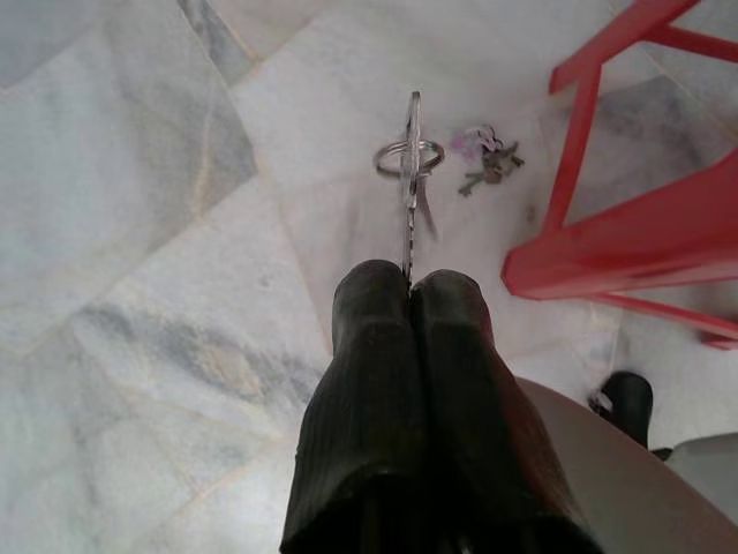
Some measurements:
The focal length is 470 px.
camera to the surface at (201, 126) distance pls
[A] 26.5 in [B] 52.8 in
[A]
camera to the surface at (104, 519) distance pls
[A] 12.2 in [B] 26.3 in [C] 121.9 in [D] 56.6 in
[B]
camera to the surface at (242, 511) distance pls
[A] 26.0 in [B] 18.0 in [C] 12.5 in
[A]
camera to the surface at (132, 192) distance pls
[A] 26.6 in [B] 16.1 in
[A]
